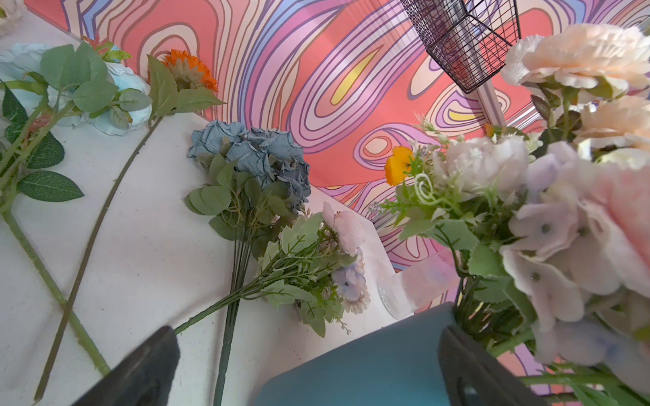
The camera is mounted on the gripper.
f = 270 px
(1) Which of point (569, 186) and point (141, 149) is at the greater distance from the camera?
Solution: point (141, 149)
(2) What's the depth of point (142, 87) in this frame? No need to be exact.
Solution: 0.31m
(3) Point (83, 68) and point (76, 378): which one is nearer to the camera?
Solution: point (76, 378)
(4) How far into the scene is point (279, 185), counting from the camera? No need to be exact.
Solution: 0.39m
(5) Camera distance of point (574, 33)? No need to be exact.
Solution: 0.21m
